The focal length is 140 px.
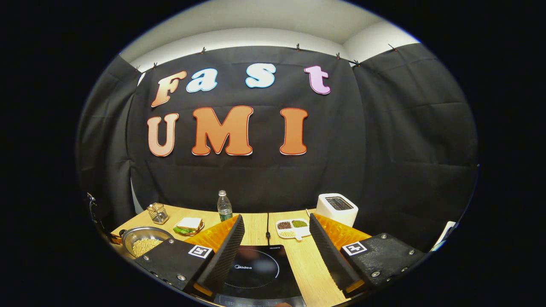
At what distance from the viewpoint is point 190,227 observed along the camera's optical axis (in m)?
0.45

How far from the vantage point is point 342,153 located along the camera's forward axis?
806 mm

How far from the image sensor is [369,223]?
719mm

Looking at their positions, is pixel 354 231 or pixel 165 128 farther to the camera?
pixel 165 128

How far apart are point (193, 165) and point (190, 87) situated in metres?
0.57

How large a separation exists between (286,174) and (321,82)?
73.8cm

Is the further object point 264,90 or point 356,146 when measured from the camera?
point 356,146

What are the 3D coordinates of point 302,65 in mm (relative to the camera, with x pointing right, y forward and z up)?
(200, 735, 722)

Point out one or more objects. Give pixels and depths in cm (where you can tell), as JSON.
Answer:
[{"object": "cooktop", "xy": [256, 268]}, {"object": "pot", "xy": [144, 230]}, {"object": "white toaster", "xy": [337, 209], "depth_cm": 40.6}]

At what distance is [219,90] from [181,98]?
0.865 ft

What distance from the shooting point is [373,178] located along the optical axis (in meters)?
0.76

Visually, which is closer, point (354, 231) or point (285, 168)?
point (354, 231)

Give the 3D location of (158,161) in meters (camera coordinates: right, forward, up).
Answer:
(-0.754, 0.648, -0.037)

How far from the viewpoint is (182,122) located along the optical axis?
658 millimetres

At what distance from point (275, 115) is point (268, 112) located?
0.04m

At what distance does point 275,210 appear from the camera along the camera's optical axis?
780 mm

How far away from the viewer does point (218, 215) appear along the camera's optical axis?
0.65m

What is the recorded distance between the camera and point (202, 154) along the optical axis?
69.1 cm
